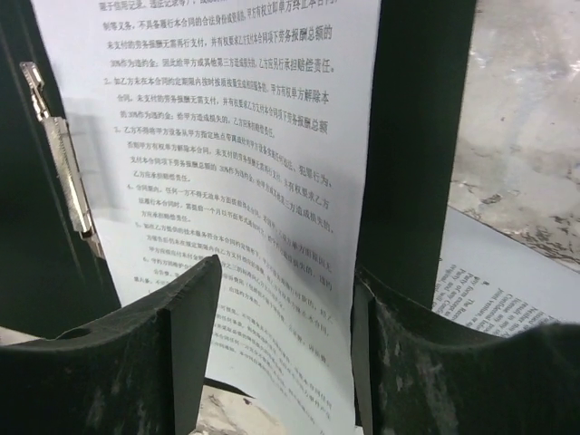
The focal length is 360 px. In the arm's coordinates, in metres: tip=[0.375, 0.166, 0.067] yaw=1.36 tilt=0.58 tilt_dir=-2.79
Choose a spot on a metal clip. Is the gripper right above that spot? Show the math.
Metal clip: at (55, 126)
Spot straight below the gripper: (312, 222)
Gap right in the picture ≈ -0.153 m
Gap up in the picture ≈ 0.049 m
Picture right, in the arm's axes = (cos(yaw), sin(yaw)) = (cos(1.36), sin(1.36)) = (0.209, 0.978)
Picture up, in the arm's axes = (-sin(yaw), cos(yaw)) = (-0.978, 0.209)
Move = gap right * picture right + gap up * picture up = -0.153 * (0.209, 0.978) + 0.049 * (-0.978, 0.209) = (-0.080, -0.139) m
Target = tip + move = (0.375, 0.166) + (-0.080, -0.139) = (0.295, 0.027) m
Distance to move = sqrt((-0.080)^2 + (-0.139)^2) = 0.160 m
Lined up (within 0.02 m)? 0.160 >= 0.02, so no
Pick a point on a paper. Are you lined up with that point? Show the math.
Paper: at (218, 113)
Spot straight below the gripper: (312, 222)
Gap right in the picture ≈ -0.050 m
Gap up in the picture ≈ 0.057 m
Picture right, in the arm's axes = (cos(yaw), sin(yaw)) = (cos(1.36), sin(1.36)) = (0.209, 0.978)
Picture up, in the arm's axes = (-sin(yaw), cos(yaw)) = (-0.978, 0.209)
Move = gap right * picture right + gap up * picture up = -0.050 * (0.209, 0.978) + 0.057 * (-0.978, 0.209) = (-0.066, -0.037) m
Target = tip + move = (0.375, 0.166) + (-0.066, -0.037) = (0.309, 0.129) m
Distance to move = sqrt((-0.066)^2 + (-0.037)^2) = 0.076 m
Lined up (within 0.02 m)? 0.076 >= 0.02, so no
